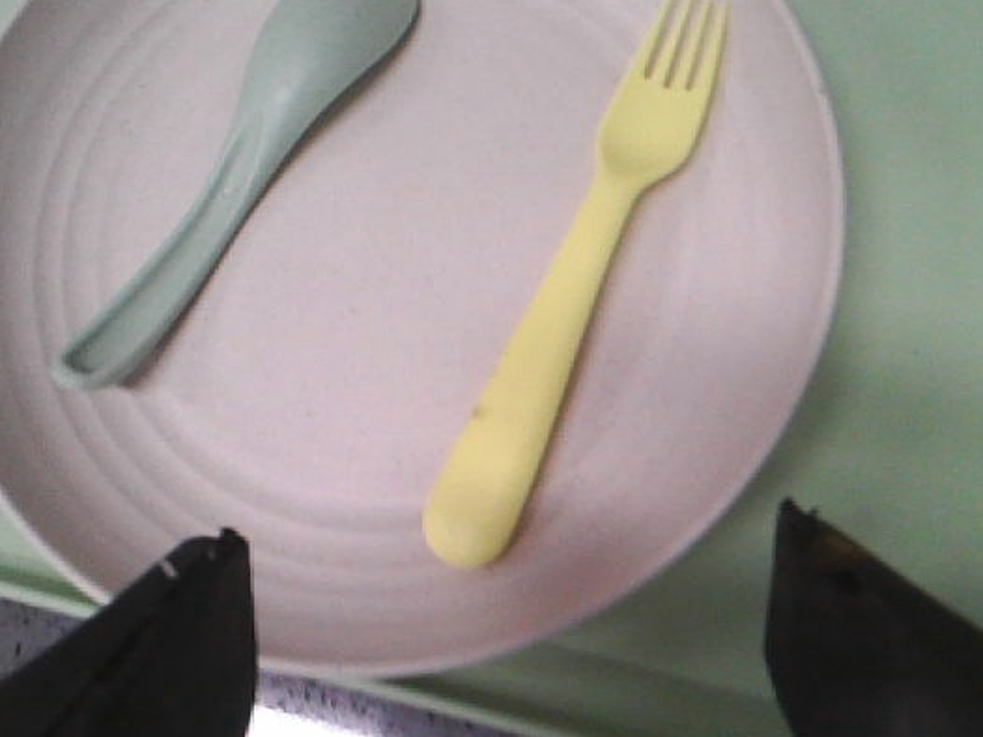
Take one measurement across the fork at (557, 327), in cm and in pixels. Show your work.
Actual size ≈ 16.4 cm
Edges: (448, 561), (710, 0)
Size in pixels = sqrt((710 - 448)^2 + (561 - 0)^2) = 619 px
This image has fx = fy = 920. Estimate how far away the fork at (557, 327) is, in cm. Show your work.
Depth = focal length * actual size / size in pixels = 920 * 16.4 / 619 = 24.4 cm
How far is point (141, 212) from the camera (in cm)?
26.2
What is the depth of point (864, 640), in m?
0.089
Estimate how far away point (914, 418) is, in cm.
22.7
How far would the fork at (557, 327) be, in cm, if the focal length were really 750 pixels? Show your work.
Depth = focal length * actual size / size in pixels = 750 * 16.4 / 619 = 19.9 cm
